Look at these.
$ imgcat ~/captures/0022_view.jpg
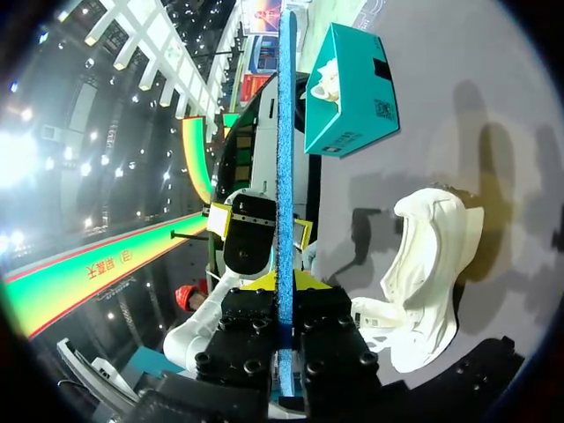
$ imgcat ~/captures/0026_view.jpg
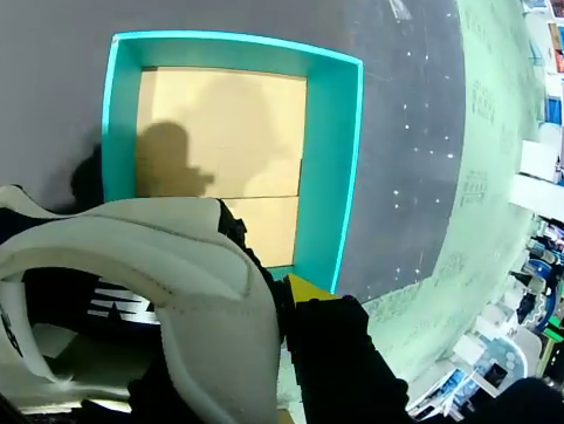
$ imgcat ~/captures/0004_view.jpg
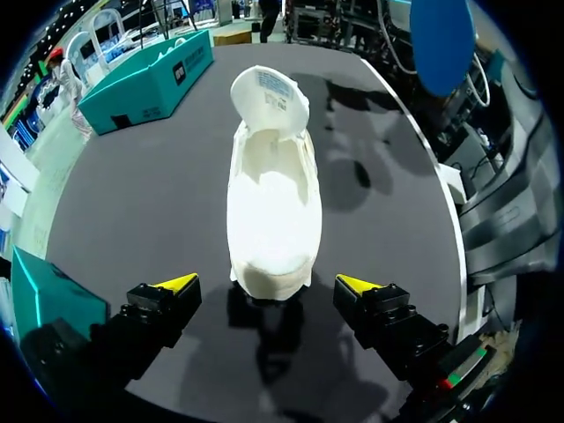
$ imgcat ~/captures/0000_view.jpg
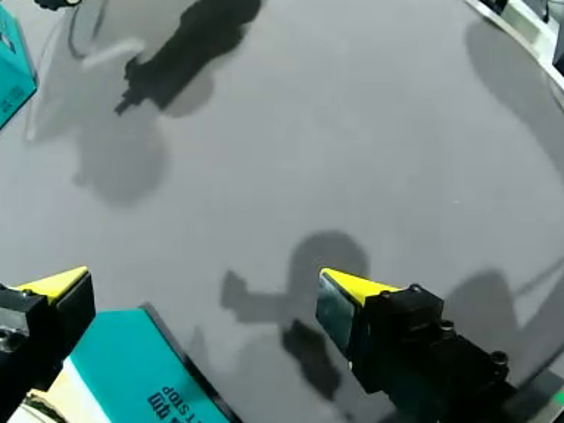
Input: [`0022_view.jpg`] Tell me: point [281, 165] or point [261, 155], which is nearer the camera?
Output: Point [281, 165]
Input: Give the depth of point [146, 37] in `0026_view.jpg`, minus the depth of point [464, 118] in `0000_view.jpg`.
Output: -14 cm
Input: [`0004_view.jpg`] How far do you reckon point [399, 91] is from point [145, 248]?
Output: 309 cm
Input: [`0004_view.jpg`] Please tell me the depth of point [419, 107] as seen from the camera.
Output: 162 cm
